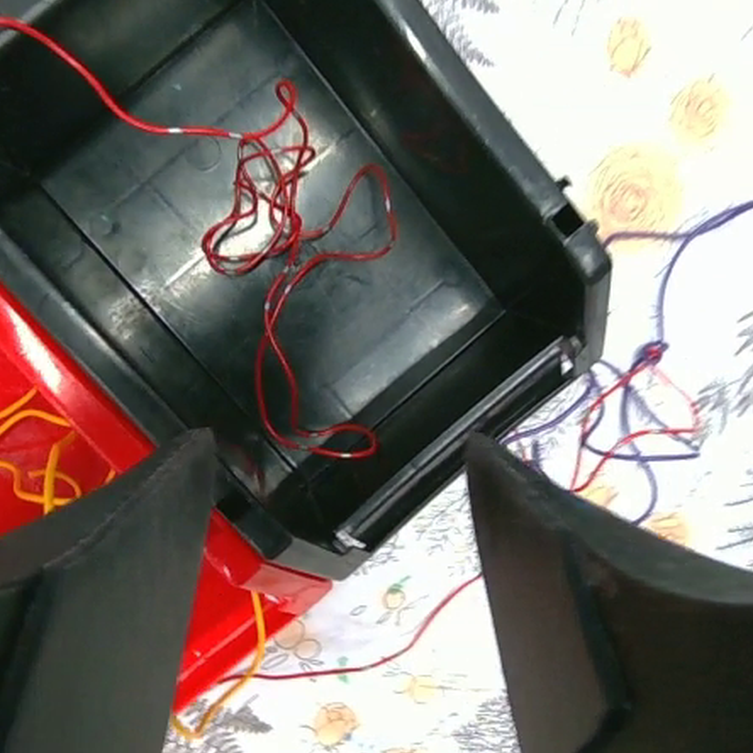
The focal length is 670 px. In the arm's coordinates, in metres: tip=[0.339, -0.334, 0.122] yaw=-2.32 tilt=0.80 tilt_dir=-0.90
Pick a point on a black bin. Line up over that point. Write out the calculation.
Black bin: pixel (429, 345)
Going straight down, the gripper lands at: (303, 396)
Offset right in the image ≈ 0.046 m
Offset up in the image ≈ 0.018 m
Image right, in the arm's axes = (cos(yaw), sin(yaw)) = (cos(-2.32), sin(-2.32)) = (-0.681, -0.732)
Image up, in the arm's axes = (-sin(yaw), cos(yaw)) = (0.732, -0.681)
Move = offset right * image right + offset up * image up = 0.046 * (-0.681, -0.732) + 0.018 * (0.732, -0.681) = (-0.018, -0.046) m
New position = tip + move = (0.339, -0.334) + (-0.018, -0.046) = (0.321, -0.380) m
Distance to move = sqrt((-0.018)^2 + (-0.046)^2) = 0.049 m
Lined up to begin with (within 0.02 m)? 0.049 >= 0.02, so no
